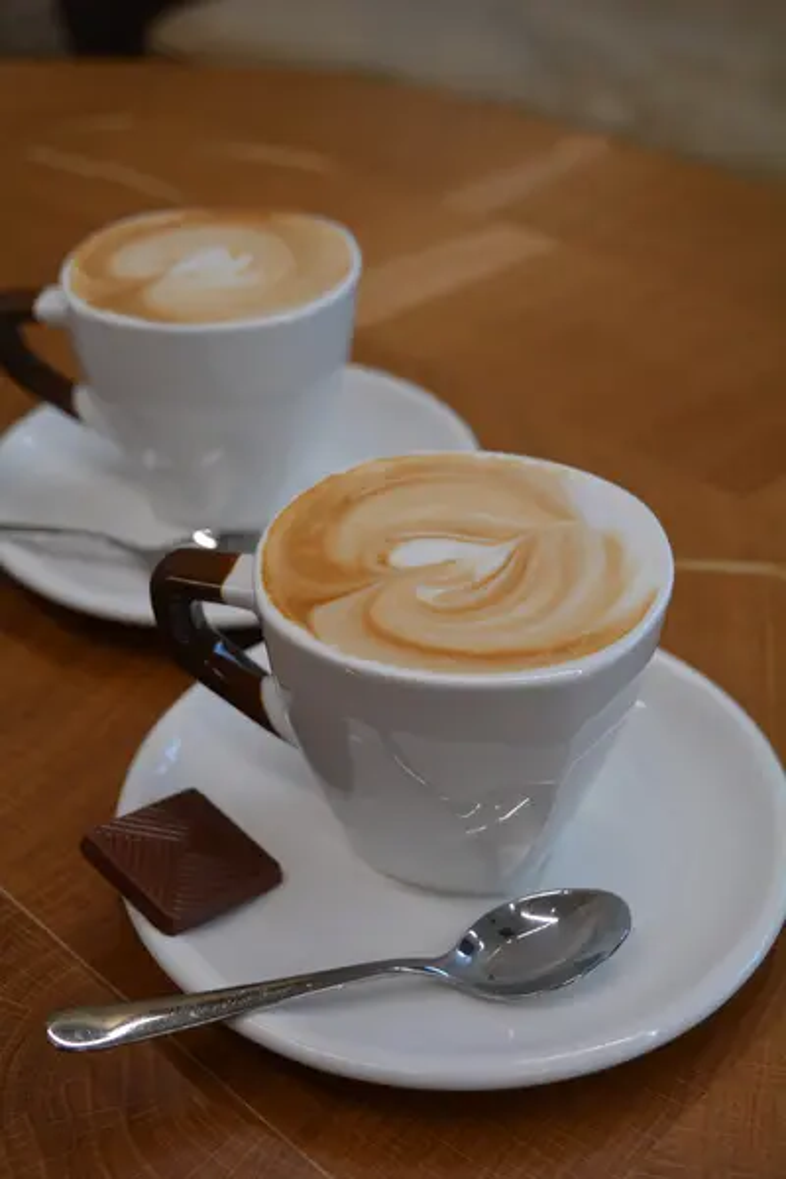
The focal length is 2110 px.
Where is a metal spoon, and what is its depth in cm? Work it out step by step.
Location: (468, 967)
Edge pixels: (48, 1034), (629, 924)
Apparent size = √((629 - 48)² + (1034 - 924)²) = 591 px
True size ≈ 13.1 cm
Depth = focal length · true size / apparent size = 2110 · 13.1 / 591 = 46.8 cm
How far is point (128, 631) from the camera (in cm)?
59.9
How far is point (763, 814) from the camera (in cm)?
50.2
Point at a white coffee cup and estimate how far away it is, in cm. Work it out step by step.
Location: (427, 726)
Edge pixels: (175, 659), (608, 745)
Apparent size = √((608 - 175)² + (745 - 659)²) = 441 px
True size ≈ 9.7 cm
Depth = focal length · true size / apparent size = 2110 · 9.7 / 441 = 46.4 cm
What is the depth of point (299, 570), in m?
0.480
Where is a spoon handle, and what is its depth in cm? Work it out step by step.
Location: (201, 1007)
Edge pixels: (48, 1034), (429, 963)
Apparent size = √((429 - 48)² + (1034 - 963)²) = 388 px
True size ≈ 8.2 cm
Depth = focal length · true size / apparent size = 2110 · 8.2 / 388 = 44.6 cm
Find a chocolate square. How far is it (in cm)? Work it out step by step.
Location: (181, 861)
Edge pixels: (81, 843), (280, 879)
Apparent size = √((280 - 81)² + (879 - 843)²) = 202 px
True size ≈ 4.7 cm
Depth = focal length · true size / apparent size = 2110 · 4.7 / 202 = 49.1 cm
